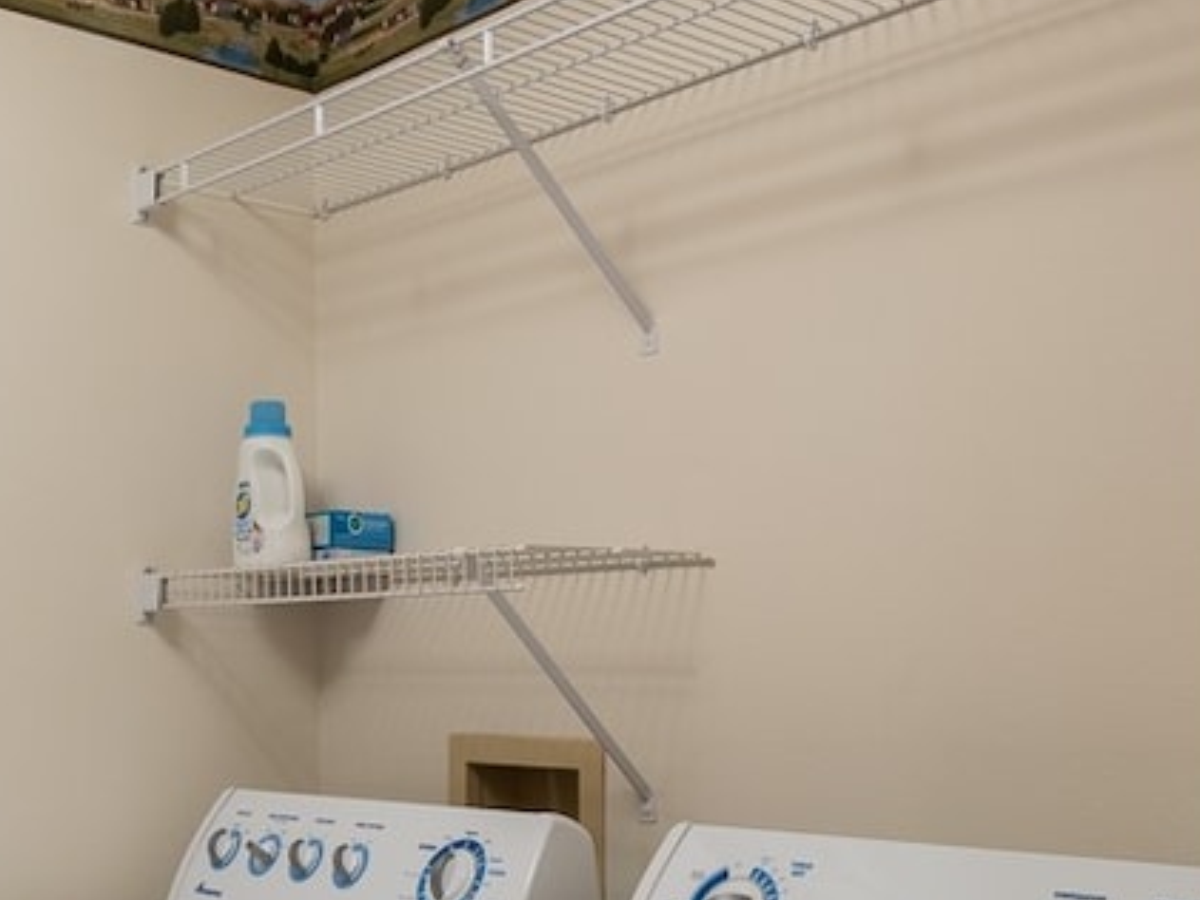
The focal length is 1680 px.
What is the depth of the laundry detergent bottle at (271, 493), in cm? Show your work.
Edge pixels: (271, 398), (271, 569)
Real size ≈ 24.9 cm
Size in pixels = 569 − 398 = 171 px
Depth = focal length × real size ÷ size in pixels = 1680 × 24.9 ÷ 171 = 244.6 cm
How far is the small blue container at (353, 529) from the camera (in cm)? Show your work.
Edge pixels: (309, 534), (396, 530)
Real size ≈ 13.0 cm
Size in pixels = √((396 − 309)² + (534 − 530)²) = 87 px
Depth = focal length × real size ÷ size in pixels = 1680 × 13.0 ÷ 87 = 251.0 cm
